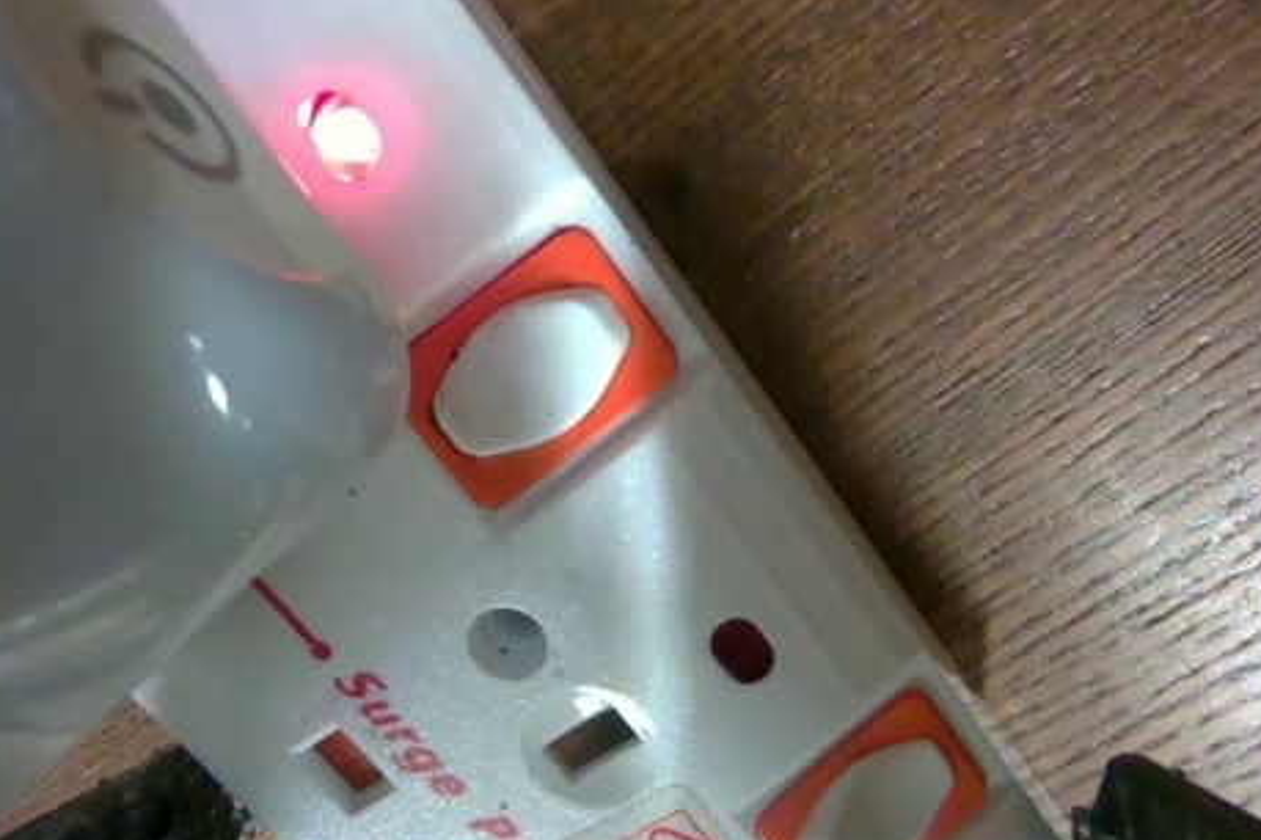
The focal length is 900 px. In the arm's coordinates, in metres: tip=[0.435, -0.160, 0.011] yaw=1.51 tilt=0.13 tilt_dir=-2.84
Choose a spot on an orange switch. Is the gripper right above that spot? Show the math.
Orange switch: pixel (879, 802)
Where the gripper would land: (664, 793)
Gap right in the picture ≈ 0.021 m
Gap up in the picture ≈ 0.004 m
Picture right, in the arm's axes = (cos(yaw), sin(yaw)) = (cos(1.51), sin(1.51)) = (0.061, 0.998)
Picture up, in the arm's axes = (-sin(yaw), cos(yaw)) = (-0.998, 0.061)
Move = gap right × picture right + gap up × picture up = 0.021 × (0.061, 0.998) + 0.004 × (-0.998, 0.061) = (-0.003, 0.021) m
Target = tip + move = (0.435, -0.160) + (-0.003, 0.021) = (0.432, -0.139) m
Distance to move = √((-0.003)² + 0.021²) = 0.021 m
Lined up (within 0.02 m)? 0.021 ≥ 0.02, so no
